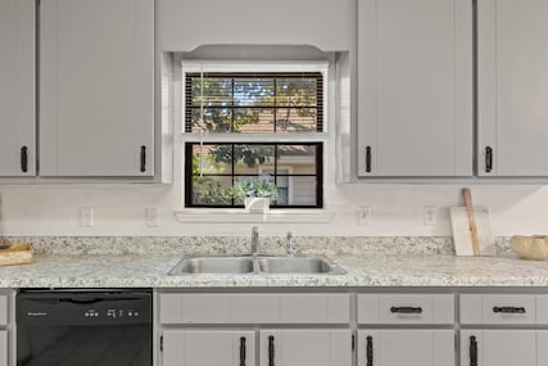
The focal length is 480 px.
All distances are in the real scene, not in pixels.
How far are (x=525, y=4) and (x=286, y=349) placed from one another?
2141 millimetres

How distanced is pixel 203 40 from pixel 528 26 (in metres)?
1.71

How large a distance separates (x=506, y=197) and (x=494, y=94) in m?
0.73

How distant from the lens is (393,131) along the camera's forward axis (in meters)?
2.51

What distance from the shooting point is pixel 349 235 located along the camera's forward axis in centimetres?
289

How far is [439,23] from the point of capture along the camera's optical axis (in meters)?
2.52

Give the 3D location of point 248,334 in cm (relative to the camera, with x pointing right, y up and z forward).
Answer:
(-12, -68, 214)

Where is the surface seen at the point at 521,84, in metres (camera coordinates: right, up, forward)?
(1.30, 0.52, 2.50)

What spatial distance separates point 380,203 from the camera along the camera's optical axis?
9.55ft

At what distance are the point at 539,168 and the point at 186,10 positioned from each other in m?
2.04

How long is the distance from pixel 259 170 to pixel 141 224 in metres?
0.80

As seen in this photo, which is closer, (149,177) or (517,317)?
(517,317)

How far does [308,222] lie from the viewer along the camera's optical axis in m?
2.90

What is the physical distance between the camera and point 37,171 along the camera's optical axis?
252 centimetres

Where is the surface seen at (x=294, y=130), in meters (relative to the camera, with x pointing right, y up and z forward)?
(0.13, 0.33, 2.99)

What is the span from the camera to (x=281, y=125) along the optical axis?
9.80 feet

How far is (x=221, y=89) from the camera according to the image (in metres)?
2.98

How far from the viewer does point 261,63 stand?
9.66ft

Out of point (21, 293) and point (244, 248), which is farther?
point (244, 248)

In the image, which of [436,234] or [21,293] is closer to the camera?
[21,293]

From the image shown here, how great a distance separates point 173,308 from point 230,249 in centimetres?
77
